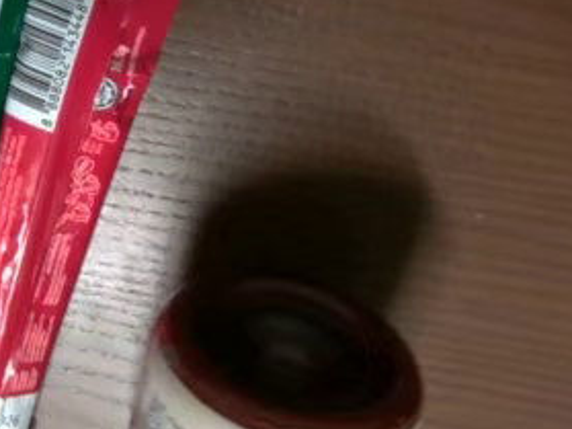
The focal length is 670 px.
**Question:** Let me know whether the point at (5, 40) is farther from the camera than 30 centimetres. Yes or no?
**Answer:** No.

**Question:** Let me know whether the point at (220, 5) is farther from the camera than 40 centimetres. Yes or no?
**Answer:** No.

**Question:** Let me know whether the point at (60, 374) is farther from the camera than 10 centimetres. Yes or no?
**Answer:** Yes.

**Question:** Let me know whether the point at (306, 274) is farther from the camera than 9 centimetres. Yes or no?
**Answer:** Yes.

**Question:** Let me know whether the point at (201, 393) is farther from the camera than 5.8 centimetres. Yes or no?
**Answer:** Yes.

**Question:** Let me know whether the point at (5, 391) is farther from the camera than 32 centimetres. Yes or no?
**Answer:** No.

